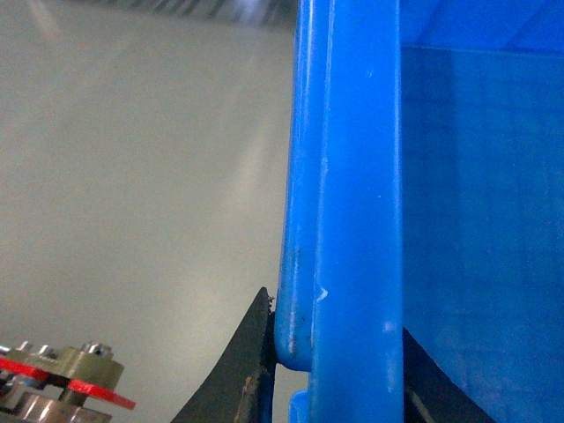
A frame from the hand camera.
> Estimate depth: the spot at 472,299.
Around 223 millimeters.
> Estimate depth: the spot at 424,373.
Around 66 millimeters.
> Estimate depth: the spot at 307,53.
Around 76 millimeters.
